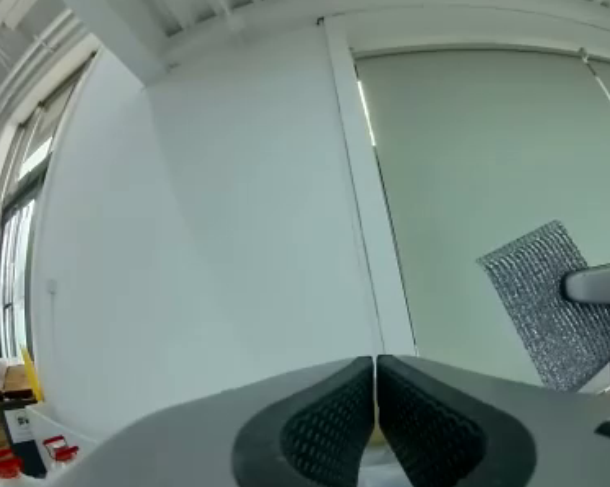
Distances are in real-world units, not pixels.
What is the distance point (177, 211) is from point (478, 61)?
173.6 centimetres

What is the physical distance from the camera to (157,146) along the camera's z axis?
1188 mm

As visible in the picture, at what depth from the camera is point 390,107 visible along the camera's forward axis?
1046 mm

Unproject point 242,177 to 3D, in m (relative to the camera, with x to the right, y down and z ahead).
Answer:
(-0.255, -0.263, 0.994)

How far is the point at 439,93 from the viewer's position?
0.99 m

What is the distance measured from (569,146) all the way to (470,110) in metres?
0.59

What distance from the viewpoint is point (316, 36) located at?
3.681 ft

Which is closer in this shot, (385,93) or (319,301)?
(319,301)

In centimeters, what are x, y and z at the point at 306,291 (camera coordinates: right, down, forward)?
(0.3, 16.0, 82.0)

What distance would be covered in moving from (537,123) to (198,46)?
1943mm

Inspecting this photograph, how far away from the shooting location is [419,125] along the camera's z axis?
38.86 inches

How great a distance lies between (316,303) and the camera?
2.635 ft

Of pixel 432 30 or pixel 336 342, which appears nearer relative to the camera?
pixel 336 342

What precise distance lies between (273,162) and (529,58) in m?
1.67

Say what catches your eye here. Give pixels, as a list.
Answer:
- scrubber (551, 304)

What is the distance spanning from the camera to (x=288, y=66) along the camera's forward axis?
1.10 m

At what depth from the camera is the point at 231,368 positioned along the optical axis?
0.83 meters
